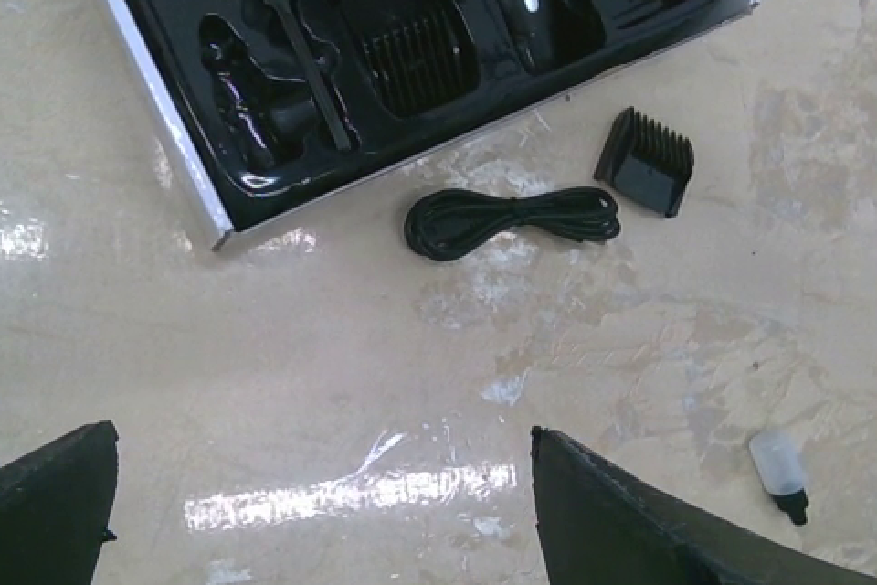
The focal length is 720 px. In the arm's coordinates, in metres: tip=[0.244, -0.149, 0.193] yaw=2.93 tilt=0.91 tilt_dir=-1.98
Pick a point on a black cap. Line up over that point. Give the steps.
Black cap: at (793, 503)
Going straight down, the gripper lands at: (237, 395)
Offset right in the picture ≈ 0.304 m
Offset up in the picture ≈ -0.064 m
Picture right, in the arm's axes = (cos(yaw), sin(yaw)) = (cos(2.93), sin(2.93)) = (-0.978, 0.210)
Picture up, in the arm's axes = (-sin(yaw), cos(yaw)) = (-0.210, -0.978)
Move = offset right × picture right + offset up × picture up = 0.304 × (-0.978, 0.210) + (-0.064) × (-0.210, -0.978) = (-0.284, 0.126) m
Target = tip + move = (0.244, -0.149) + (-0.284, 0.126) = (-0.040, -0.023) m
Distance to move = √((-0.284)² + 0.126²) = 0.311 m
Already lined up (within 0.02 m)? 0.311 ≥ 0.02, so no
